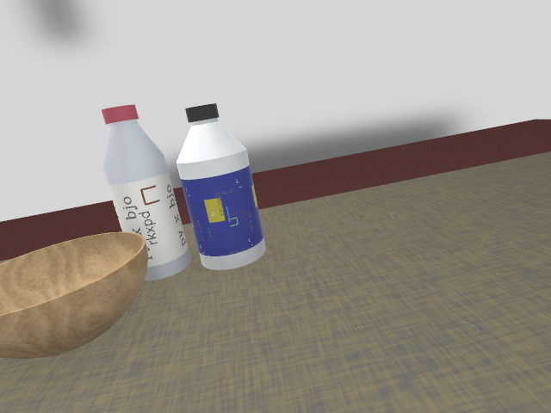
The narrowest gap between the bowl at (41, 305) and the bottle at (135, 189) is 5 mm.
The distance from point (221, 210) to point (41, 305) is 155 mm.
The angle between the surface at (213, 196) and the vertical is 0°.
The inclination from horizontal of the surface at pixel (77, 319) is 69°.
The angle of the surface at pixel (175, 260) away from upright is 1°.
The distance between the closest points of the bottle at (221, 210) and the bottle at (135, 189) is 12 mm.
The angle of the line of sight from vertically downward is 74°.
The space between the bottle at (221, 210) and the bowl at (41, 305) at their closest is 51 mm.
